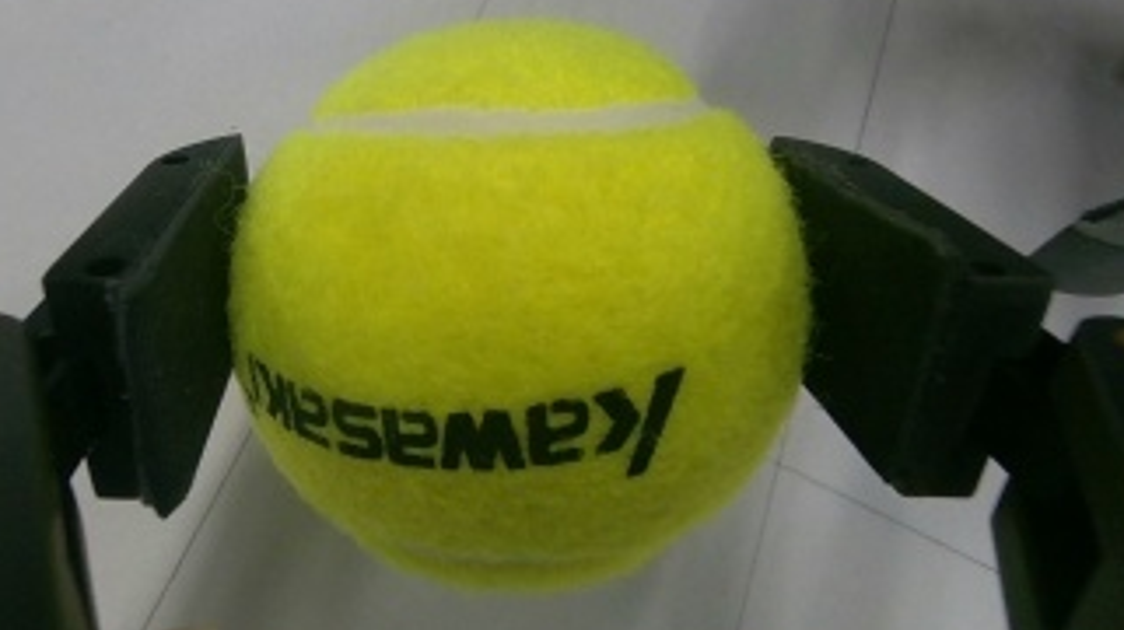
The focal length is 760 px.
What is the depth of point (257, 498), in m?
0.126
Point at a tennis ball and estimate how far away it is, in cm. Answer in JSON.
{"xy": [519, 295], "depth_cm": 7.0}
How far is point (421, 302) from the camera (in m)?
0.071
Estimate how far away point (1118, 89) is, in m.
0.203
